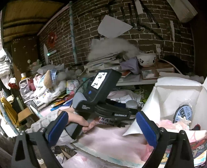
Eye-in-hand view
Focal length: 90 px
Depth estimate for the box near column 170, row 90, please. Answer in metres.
Around 0.171 m.
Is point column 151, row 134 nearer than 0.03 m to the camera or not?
No.
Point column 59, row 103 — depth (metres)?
Around 0.407 m.
